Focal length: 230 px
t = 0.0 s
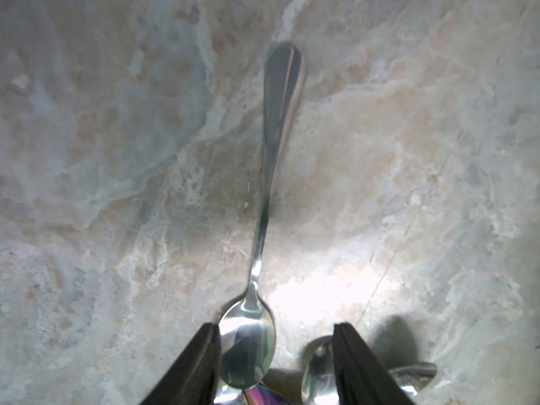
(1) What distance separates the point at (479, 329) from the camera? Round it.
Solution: Approximately 0.13 meters
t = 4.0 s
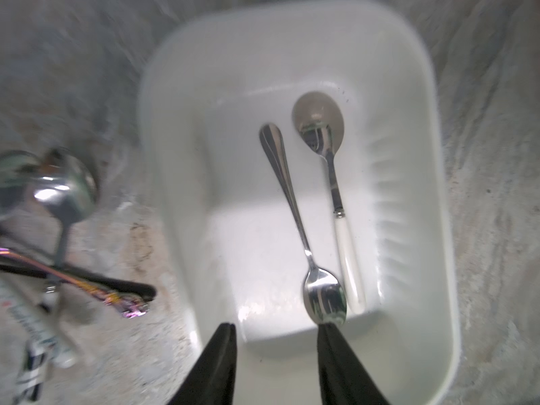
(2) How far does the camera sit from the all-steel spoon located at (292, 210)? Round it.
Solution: Approximately 0.19 meters
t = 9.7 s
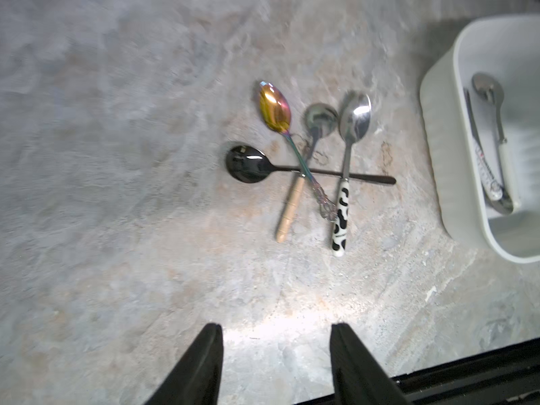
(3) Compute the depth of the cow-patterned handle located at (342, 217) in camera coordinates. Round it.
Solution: Approximately 0.27 meters
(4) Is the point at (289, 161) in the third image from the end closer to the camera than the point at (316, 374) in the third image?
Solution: Yes
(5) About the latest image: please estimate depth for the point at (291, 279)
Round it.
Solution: Approximately 0.26 meters
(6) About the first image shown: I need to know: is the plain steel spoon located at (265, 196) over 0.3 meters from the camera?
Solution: No
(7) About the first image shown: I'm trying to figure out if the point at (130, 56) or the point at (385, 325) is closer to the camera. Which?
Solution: The point at (130, 56)
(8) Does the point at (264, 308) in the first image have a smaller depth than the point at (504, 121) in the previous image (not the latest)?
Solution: Yes
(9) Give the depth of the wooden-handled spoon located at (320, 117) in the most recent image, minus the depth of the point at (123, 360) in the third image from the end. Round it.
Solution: 0.13 meters
